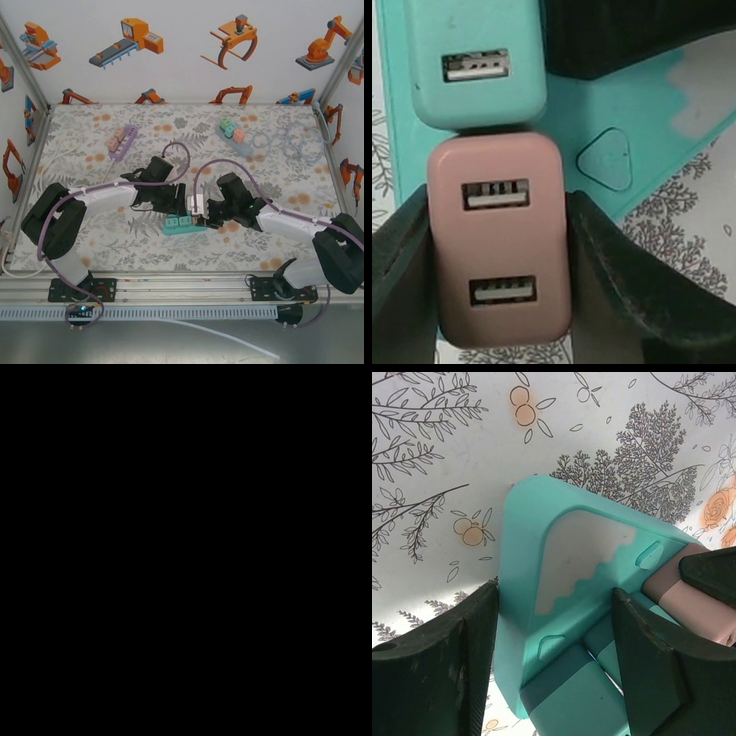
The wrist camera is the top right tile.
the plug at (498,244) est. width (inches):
1.0
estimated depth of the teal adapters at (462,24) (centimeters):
11.5
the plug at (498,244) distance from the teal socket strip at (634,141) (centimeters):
6.0
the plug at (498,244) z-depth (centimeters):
11.4
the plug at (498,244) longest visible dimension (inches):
1.5
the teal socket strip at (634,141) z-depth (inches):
6.3
